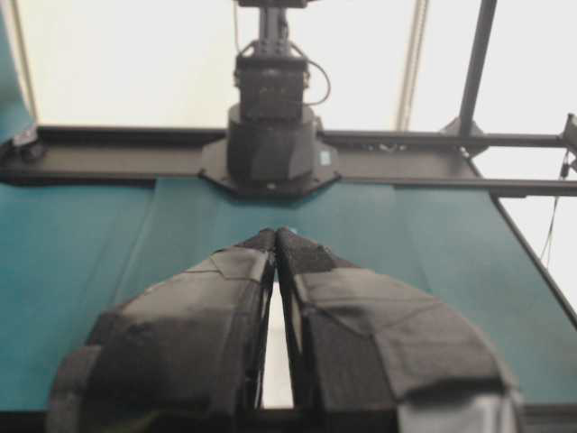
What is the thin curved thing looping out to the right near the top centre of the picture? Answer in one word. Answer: Cable
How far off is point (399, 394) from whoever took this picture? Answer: Roughly 8.9 cm
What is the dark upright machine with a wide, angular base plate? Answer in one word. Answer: Robot
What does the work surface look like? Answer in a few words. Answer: A flat teal surface
